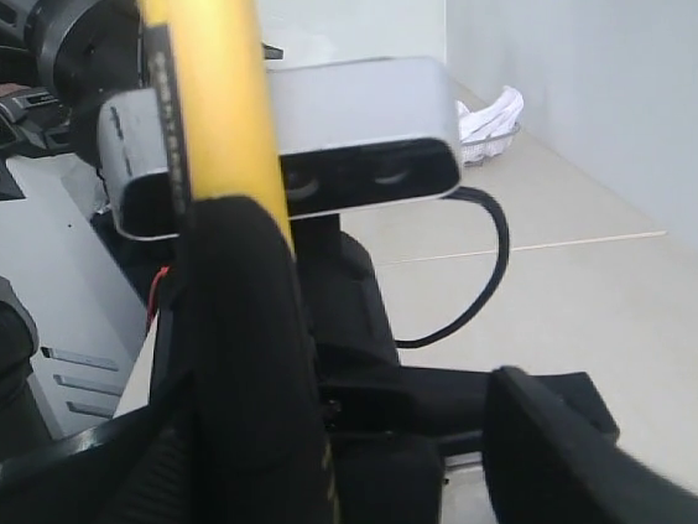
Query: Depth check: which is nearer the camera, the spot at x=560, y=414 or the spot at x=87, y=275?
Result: spot at x=560, y=414
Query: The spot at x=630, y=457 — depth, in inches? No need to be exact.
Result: 3
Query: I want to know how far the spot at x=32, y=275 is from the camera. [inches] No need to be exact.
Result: 52
